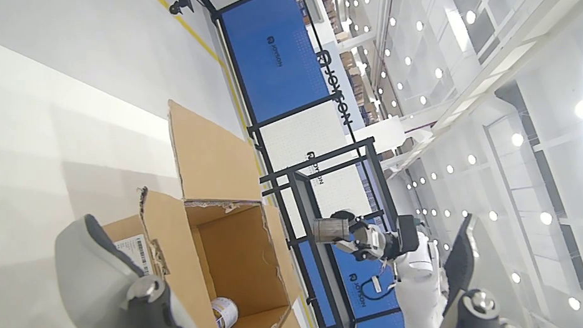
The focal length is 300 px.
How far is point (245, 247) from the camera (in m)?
0.636
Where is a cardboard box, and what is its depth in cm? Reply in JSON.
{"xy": [215, 242], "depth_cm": 64.4}
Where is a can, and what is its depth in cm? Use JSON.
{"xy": [226, 313], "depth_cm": 53.7}
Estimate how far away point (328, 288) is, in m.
1.209
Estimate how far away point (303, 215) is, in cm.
120.4
